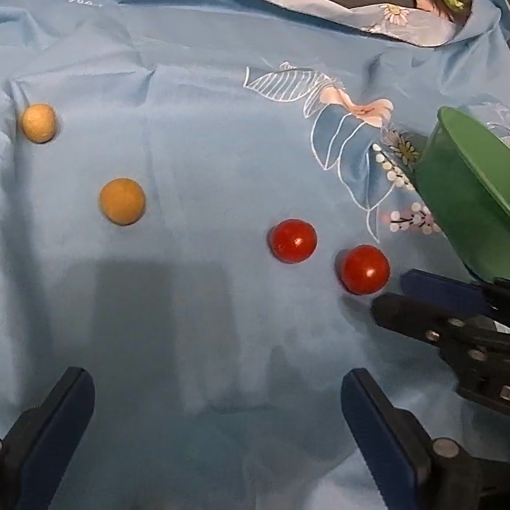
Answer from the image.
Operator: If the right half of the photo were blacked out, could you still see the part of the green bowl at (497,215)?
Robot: no
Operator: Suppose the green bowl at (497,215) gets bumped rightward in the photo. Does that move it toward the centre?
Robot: no
